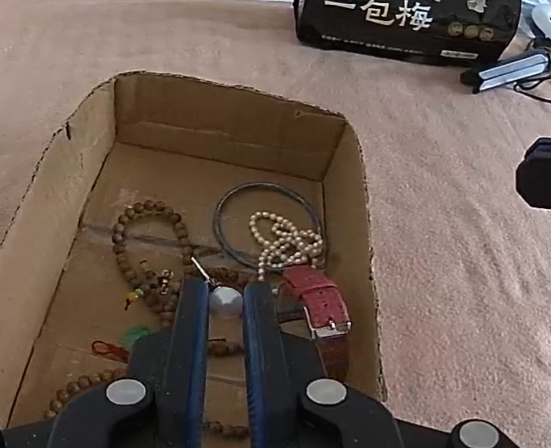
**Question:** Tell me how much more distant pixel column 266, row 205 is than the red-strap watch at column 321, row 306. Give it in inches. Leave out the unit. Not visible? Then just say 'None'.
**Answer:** 4.0

